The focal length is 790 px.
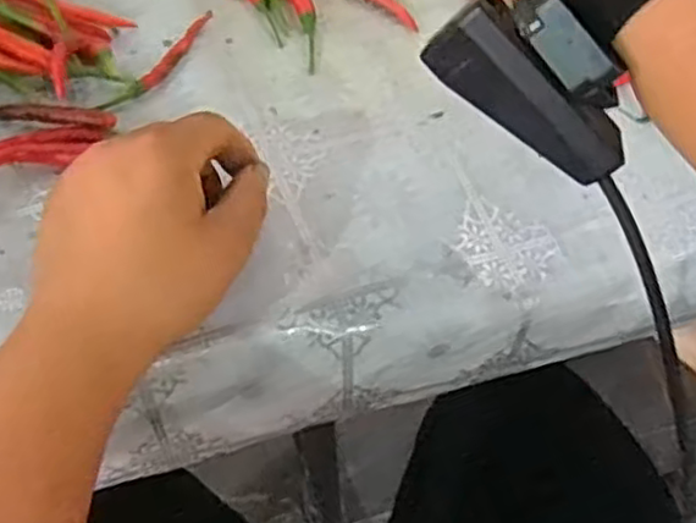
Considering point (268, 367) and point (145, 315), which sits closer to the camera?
point (145, 315)

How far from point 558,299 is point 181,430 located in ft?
0.589

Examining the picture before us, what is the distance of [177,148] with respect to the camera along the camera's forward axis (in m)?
0.295

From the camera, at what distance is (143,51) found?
40.6cm

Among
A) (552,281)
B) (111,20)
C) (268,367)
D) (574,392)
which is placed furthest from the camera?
(574,392)

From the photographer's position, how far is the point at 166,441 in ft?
1.187

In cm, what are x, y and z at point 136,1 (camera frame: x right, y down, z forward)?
(-11.9, -14.6, 42.7)

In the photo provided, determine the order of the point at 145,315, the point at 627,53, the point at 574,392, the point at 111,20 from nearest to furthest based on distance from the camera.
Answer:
the point at 627,53, the point at 145,315, the point at 111,20, the point at 574,392

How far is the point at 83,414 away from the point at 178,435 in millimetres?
103

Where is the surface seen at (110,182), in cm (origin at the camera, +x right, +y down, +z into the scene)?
(-8.7, -2.9, 28.7)

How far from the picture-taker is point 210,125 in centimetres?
31.6

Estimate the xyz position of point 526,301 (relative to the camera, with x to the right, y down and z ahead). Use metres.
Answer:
(0.080, 0.017, 0.365)

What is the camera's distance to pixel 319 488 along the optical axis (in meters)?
0.956

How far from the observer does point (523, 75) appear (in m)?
0.244

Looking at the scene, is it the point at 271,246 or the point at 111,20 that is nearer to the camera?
the point at 271,246

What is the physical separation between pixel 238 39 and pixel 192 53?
1.17 inches

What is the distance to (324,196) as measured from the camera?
37.2 centimetres

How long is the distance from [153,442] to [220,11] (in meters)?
0.232

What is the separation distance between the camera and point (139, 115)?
14.87 inches

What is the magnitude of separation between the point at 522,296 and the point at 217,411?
14.5 cm

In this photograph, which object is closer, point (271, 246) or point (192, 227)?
point (192, 227)

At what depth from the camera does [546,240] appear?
0.375 m

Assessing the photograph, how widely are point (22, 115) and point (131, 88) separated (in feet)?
0.174
